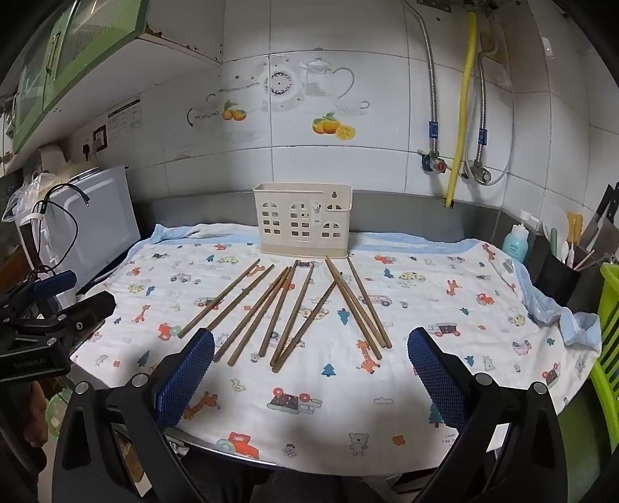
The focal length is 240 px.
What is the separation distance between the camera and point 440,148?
47.3 cm

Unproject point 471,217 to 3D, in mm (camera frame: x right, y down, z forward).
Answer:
(444, -124, 531)

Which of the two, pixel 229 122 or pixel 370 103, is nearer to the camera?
pixel 370 103

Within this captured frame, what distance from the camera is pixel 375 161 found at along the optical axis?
52.1 centimetres

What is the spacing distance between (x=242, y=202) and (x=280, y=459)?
1.800 ft

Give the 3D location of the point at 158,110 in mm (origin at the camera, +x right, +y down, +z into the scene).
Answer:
(-426, -435, 471)

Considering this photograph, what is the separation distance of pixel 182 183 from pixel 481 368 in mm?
790

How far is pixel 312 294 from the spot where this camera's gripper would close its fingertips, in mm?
269

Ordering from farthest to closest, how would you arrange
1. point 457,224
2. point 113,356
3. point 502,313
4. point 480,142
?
point 457,224 → point 480,142 → point 502,313 → point 113,356

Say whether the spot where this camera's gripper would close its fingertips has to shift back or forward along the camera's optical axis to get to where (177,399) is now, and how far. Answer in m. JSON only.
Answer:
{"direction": "back", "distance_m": 0.063}

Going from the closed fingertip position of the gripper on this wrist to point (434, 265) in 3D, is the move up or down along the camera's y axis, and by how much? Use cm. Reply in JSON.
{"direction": "up", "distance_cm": 3.1}

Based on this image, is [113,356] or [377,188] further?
[377,188]

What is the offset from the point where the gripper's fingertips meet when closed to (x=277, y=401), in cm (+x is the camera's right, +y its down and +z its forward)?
(-3.6, 11.7, 10.2)

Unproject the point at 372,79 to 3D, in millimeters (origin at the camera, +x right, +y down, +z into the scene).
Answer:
(147, -424, 415)

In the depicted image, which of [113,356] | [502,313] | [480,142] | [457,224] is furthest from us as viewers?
[457,224]

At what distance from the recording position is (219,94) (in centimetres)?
45.7

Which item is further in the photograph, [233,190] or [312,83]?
[233,190]

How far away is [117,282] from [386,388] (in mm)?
572

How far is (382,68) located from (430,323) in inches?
21.62

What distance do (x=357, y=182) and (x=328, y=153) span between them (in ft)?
0.329

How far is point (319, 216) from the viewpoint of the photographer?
0.454m

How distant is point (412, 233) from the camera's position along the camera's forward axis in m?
0.576

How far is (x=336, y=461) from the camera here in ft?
0.554

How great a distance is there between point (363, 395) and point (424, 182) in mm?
515

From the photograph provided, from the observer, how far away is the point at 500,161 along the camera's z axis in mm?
449

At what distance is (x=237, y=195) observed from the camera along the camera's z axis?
1.861 ft

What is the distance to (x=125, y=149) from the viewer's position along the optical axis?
20.88 inches
